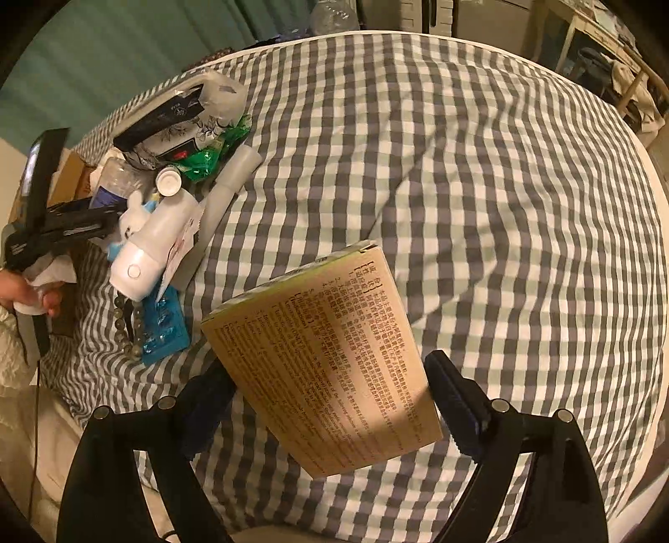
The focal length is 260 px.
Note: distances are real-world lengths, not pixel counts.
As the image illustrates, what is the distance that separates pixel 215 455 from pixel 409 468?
0.144m

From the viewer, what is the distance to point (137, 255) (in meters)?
0.148

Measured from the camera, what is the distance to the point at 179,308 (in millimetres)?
173

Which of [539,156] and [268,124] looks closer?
[539,156]

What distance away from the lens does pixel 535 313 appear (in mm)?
126

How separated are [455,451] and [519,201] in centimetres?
16.9

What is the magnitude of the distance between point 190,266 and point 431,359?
180mm

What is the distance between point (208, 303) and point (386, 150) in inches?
6.76

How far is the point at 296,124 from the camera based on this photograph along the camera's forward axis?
0.603ft

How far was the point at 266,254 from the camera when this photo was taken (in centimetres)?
17.4

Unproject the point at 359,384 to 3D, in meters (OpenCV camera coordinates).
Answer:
(0.009, 0.039, 0.089)

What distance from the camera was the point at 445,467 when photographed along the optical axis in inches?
4.66

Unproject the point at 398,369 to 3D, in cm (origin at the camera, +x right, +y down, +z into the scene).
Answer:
(2.3, 3.3, 8.9)

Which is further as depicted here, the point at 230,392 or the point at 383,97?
the point at 383,97

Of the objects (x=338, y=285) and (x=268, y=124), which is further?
(x=268, y=124)

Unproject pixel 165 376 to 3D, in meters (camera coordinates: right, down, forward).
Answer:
(-0.130, 0.075, 0.157)

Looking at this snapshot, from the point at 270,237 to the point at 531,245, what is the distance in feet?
0.583

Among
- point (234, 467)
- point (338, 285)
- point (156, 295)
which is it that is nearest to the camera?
point (338, 285)

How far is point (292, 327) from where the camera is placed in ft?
0.279

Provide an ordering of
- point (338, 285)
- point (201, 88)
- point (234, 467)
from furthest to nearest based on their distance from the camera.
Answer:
1. point (234, 467)
2. point (201, 88)
3. point (338, 285)

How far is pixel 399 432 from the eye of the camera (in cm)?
9.4

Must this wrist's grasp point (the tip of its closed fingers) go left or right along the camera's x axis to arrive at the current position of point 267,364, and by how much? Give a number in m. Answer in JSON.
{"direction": "left", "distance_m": 0.025}

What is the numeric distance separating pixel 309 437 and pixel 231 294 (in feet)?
0.380

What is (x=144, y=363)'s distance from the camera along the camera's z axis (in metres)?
0.173

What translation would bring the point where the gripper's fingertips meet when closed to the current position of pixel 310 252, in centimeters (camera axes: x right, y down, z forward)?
(-1.7, -5.4, 3.8)

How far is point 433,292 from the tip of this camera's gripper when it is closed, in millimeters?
64

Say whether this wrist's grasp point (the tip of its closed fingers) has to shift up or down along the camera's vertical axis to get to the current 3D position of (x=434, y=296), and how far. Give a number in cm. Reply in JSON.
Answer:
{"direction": "up", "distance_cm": 2.7}
